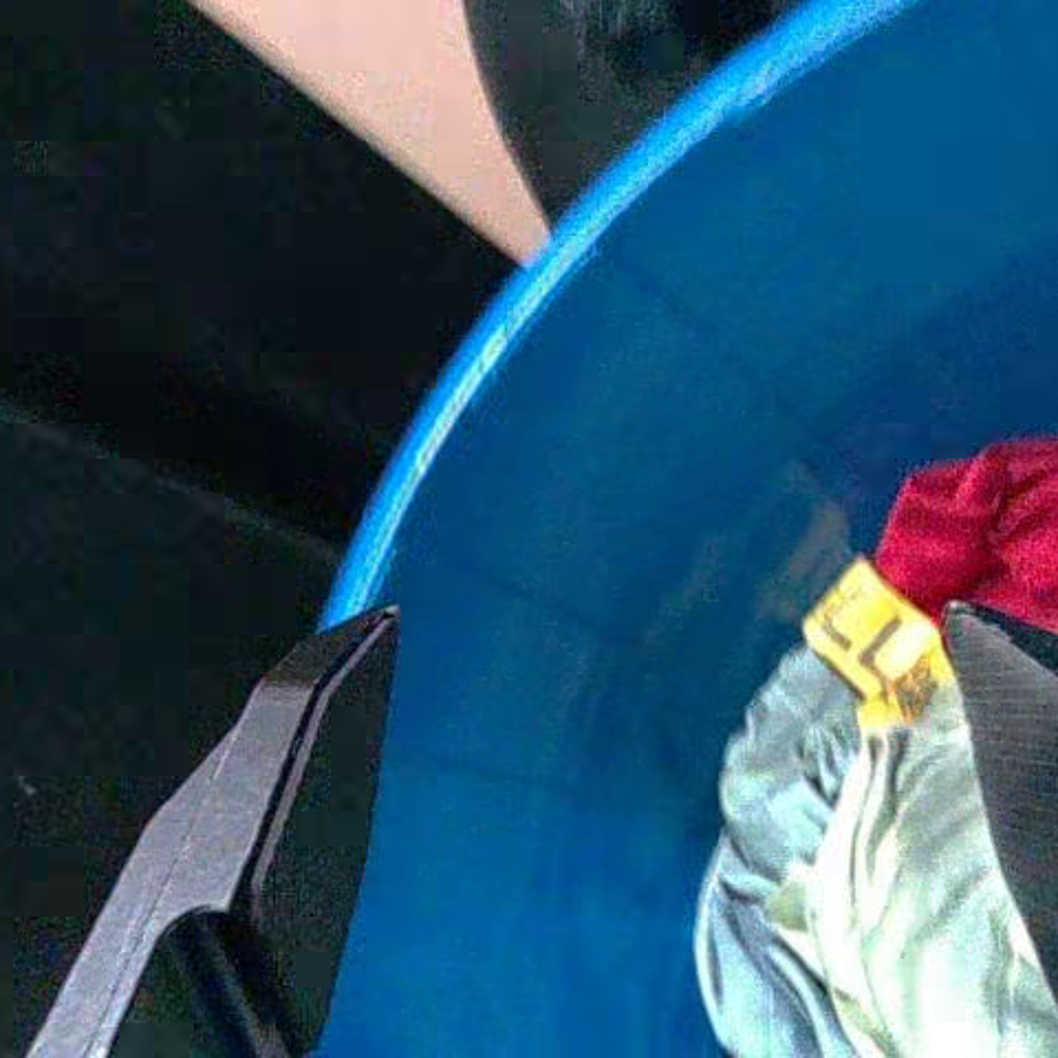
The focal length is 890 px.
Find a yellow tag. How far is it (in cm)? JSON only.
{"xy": [865, 629], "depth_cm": 27.0}
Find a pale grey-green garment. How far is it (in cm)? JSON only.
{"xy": [898, 915], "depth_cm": 20.0}
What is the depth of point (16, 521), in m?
0.258
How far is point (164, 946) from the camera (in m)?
0.063
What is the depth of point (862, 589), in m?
0.274
